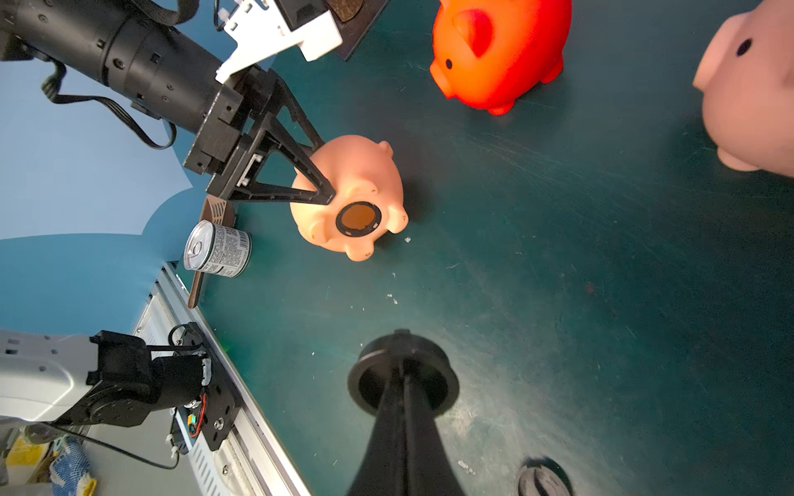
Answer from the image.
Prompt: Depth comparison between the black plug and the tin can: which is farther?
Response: The tin can.

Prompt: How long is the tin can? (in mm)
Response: 100 millimetres.

